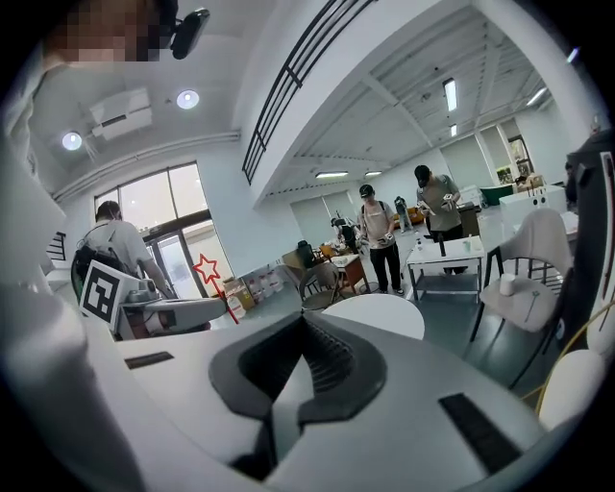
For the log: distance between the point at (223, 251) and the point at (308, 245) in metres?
2.61 m
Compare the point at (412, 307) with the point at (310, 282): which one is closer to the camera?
the point at (412, 307)
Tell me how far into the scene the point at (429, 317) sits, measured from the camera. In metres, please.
1.01 m
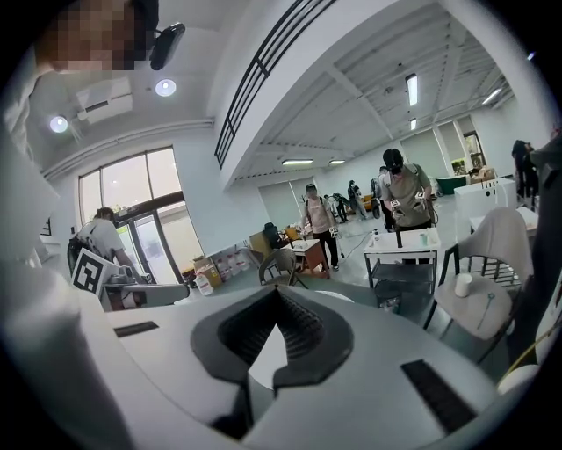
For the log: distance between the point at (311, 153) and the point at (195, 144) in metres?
3.91 m
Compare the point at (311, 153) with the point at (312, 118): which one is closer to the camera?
the point at (312, 118)
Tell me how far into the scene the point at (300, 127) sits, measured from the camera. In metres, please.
2.43 m
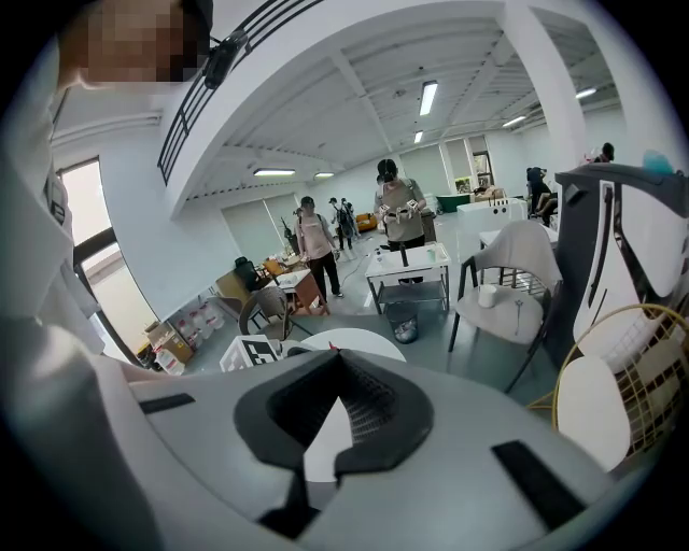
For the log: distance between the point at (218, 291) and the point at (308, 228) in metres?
2.75 m
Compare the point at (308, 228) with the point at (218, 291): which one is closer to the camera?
the point at (308, 228)
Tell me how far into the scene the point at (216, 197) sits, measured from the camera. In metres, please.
3.35 m
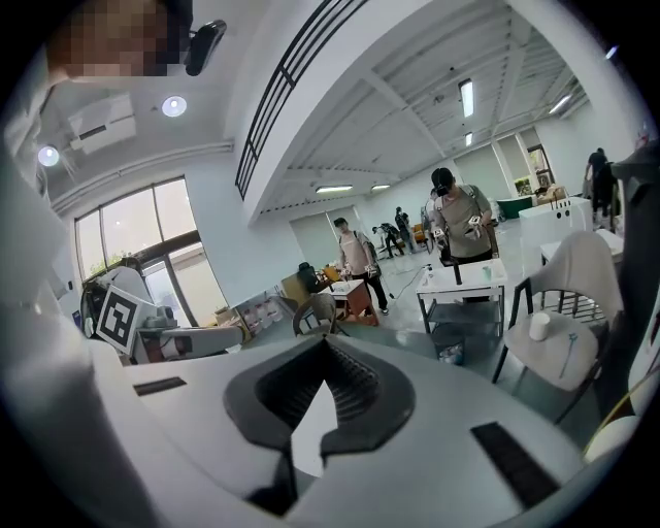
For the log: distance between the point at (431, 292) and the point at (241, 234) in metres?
4.25 m
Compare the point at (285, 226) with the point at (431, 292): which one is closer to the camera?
the point at (431, 292)
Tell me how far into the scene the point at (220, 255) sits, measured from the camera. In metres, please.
3.48 m
